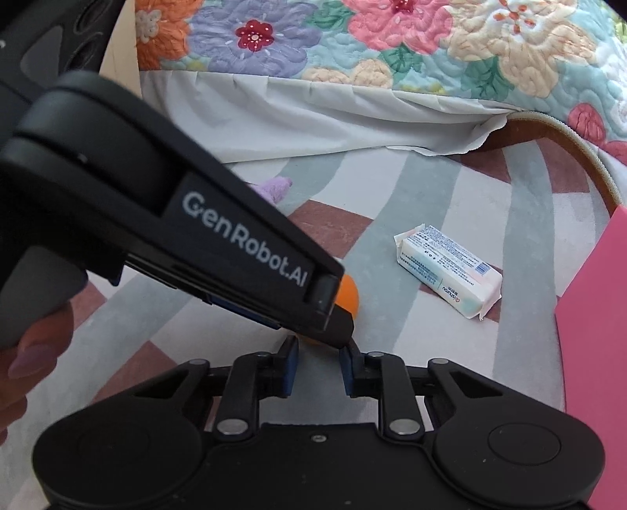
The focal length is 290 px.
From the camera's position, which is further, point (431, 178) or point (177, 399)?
point (431, 178)

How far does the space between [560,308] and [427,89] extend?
26.3 centimetres

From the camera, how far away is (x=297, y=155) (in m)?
0.339

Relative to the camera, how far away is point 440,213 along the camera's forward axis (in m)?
0.282

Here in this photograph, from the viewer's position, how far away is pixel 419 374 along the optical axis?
0.298 ft

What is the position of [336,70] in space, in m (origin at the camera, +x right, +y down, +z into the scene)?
(0.021, -0.245, 0.286)

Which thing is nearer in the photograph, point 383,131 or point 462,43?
point 462,43

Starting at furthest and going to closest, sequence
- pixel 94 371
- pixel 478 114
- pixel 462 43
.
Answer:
pixel 478 114, pixel 462 43, pixel 94 371

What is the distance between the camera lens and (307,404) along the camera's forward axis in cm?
14.5

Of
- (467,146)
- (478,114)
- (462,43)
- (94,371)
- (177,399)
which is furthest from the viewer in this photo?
(467,146)

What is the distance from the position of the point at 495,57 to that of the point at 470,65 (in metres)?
0.033

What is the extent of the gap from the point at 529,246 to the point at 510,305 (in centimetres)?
9.9

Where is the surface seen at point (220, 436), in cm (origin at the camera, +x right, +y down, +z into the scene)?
(-2.1, 3.4, 5.3)

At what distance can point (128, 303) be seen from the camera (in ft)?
0.615

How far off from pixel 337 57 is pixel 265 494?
385 mm

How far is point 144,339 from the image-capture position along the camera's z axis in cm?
16.6

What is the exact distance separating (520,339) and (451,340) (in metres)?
0.061

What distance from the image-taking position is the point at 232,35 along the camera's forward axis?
25.6cm

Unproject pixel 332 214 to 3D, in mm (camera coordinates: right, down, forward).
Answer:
(14, -59, 277)

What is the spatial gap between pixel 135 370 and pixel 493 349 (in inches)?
9.23

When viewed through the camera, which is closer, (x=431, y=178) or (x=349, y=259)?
(x=349, y=259)

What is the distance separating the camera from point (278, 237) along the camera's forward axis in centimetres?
6.2

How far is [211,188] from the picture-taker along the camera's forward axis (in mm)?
47
